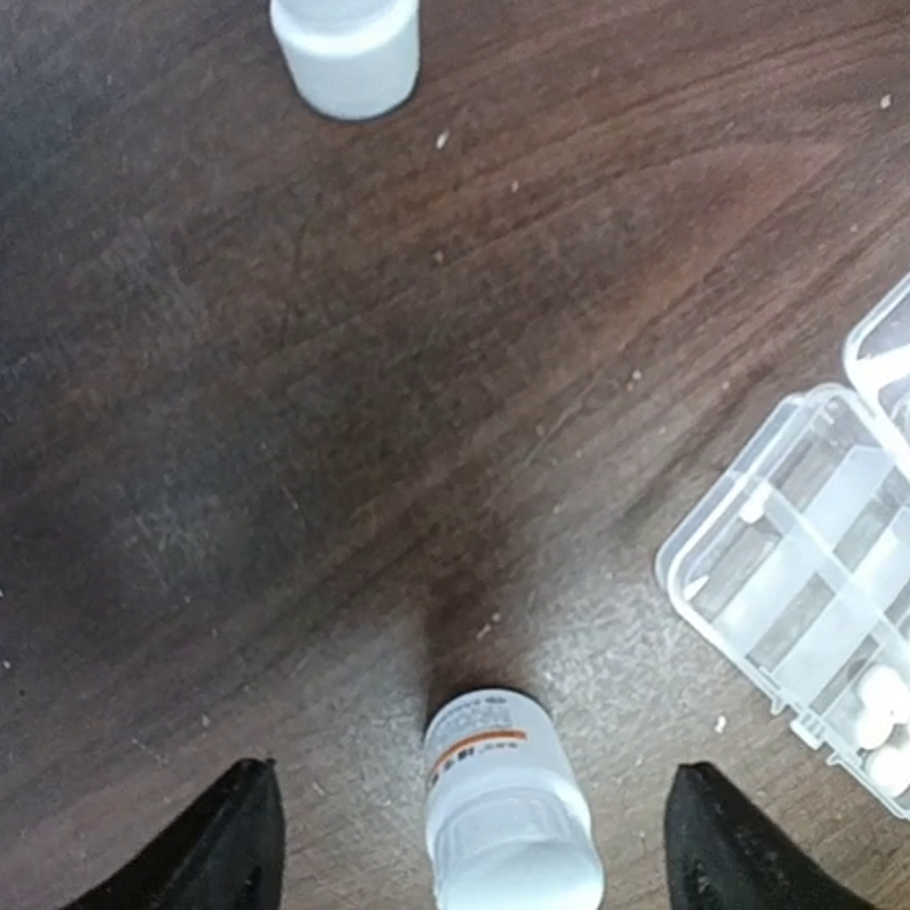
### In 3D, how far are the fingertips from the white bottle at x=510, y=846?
around 0.5 inches

